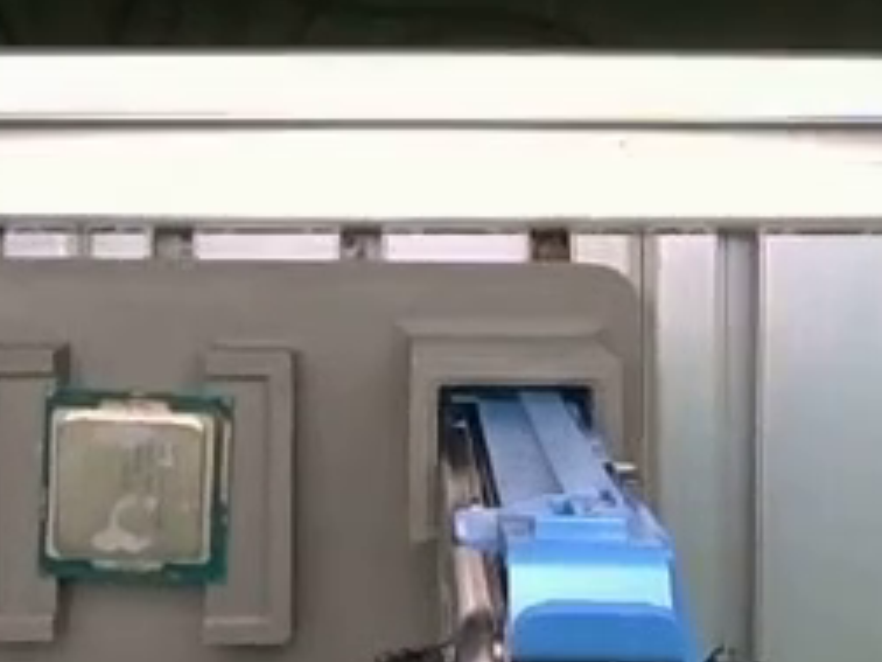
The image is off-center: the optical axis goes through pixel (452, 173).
1. Assuming the axes x right, y down, z forward, what is the location of the chip in mm relative to the camera?
[-61, 61, 271]
2. Report x, y, z in mm for the disk, relative to the camera, with axes x right, y down, z forward.
[13, 41, 190]
